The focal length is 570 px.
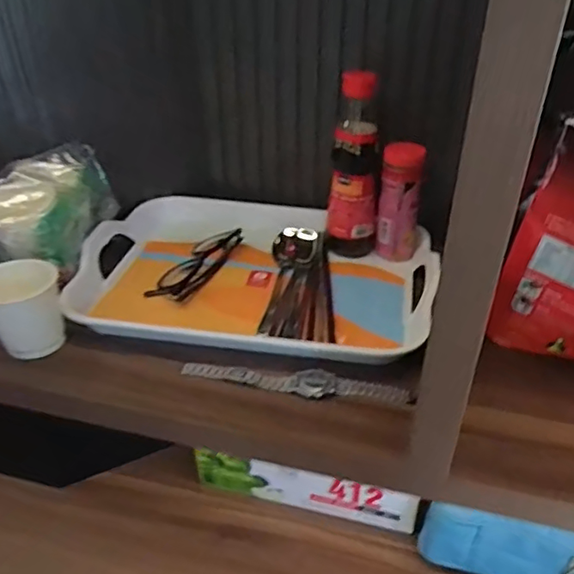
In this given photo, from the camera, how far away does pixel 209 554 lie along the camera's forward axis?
863mm

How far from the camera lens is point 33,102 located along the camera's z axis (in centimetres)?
58.4

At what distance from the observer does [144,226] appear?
2.273 ft

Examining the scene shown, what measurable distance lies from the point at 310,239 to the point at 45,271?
27.2cm

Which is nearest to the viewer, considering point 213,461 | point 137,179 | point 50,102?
point 50,102

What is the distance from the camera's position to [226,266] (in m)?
0.637

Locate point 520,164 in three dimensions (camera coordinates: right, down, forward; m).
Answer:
(0.118, -0.062, 0.287)

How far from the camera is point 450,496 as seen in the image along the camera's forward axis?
0.435 meters

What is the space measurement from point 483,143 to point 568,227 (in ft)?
0.725

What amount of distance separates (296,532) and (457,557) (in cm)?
24.4

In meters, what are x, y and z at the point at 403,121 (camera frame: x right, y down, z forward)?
(0.126, -0.176, 0.623)

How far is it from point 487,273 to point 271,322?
0.273 meters

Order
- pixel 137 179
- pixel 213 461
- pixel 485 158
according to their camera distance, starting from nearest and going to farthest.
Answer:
pixel 485 158, pixel 137 179, pixel 213 461

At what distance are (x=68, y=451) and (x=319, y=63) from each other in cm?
69.5

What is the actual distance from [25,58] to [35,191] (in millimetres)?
130

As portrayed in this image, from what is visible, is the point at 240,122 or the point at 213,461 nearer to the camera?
the point at 240,122

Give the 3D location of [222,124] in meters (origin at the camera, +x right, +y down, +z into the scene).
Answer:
(-0.072, -0.186, 0.687)

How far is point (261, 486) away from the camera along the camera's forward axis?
0.863 metres

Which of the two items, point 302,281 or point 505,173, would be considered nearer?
point 505,173

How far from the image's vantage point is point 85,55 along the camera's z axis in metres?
0.679

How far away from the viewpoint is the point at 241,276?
2.052ft

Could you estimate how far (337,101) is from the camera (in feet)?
2.098

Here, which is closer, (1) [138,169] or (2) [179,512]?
(1) [138,169]
